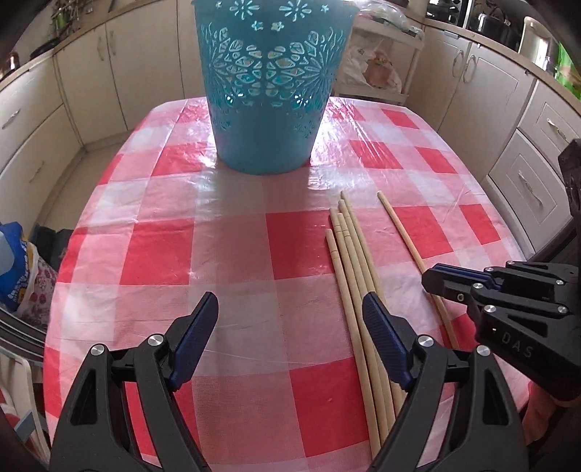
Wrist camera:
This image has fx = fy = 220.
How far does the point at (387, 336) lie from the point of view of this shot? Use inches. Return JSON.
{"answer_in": 3.2}
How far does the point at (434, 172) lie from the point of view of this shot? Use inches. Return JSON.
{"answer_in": 9.4}
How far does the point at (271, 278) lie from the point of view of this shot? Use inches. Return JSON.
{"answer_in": 5.6}
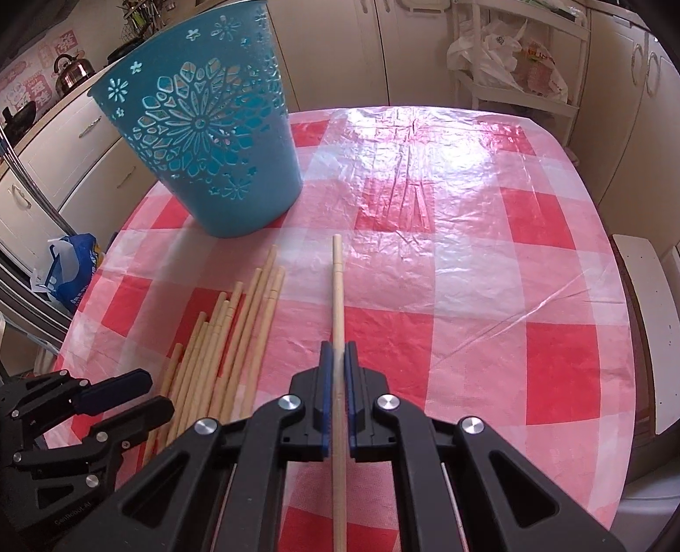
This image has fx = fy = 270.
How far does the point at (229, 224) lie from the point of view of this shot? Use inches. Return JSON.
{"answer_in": 7.4}
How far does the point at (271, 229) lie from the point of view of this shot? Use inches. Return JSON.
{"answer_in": 7.7}
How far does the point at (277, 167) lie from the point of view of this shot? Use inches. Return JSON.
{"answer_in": 6.8}
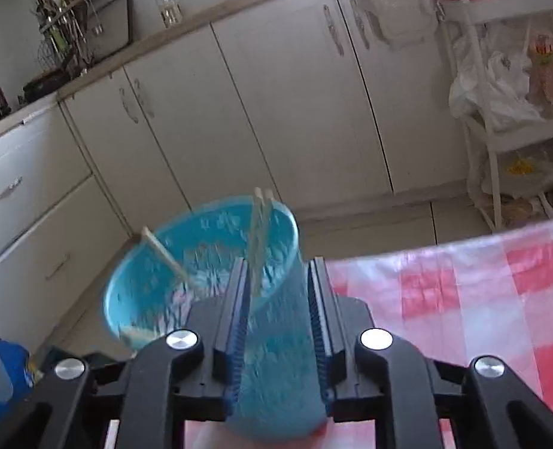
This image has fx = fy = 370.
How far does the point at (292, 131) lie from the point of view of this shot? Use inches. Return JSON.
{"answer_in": 42.9}
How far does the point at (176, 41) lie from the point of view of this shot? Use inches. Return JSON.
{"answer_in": 39.4}
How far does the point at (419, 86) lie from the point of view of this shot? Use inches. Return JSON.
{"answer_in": 35.1}
